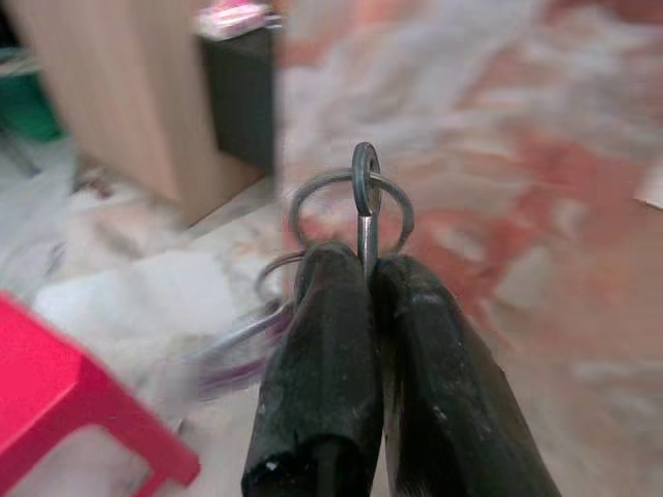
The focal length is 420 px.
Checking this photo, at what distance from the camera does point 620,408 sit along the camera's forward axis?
18.0 centimetres

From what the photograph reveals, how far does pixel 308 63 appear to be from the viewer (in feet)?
0.569

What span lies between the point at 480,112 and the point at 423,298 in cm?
10.2

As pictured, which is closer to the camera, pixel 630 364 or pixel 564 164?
pixel 564 164

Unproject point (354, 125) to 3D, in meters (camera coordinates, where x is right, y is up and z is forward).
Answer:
(0.012, 0.051, 0.178)

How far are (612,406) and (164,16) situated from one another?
111.4 cm

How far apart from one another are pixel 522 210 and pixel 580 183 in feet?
0.073

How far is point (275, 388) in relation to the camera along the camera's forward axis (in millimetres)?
60

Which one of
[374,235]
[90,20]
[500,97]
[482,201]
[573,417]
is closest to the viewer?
[374,235]

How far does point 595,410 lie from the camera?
18.7 centimetres

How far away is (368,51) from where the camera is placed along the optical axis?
15.7cm

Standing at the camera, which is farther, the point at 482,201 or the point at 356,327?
the point at 482,201

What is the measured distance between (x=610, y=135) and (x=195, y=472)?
884mm

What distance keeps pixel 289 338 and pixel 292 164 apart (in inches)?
6.03

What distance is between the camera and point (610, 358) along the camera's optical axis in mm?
169

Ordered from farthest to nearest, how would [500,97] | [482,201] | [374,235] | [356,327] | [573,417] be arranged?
[573,417]
[482,201]
[500,97]
[374,235]
[356,327]

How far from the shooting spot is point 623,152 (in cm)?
12.9

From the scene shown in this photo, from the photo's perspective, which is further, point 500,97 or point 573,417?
point 573,417

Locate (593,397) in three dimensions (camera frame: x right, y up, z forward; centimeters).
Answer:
(11.9, -6.8, 18.4)

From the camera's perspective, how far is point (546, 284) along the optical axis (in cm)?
16.7

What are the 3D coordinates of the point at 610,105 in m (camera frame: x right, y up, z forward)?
(0.086, 0.042, 0.124)

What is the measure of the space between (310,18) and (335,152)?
0.056 metres

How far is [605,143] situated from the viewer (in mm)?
130
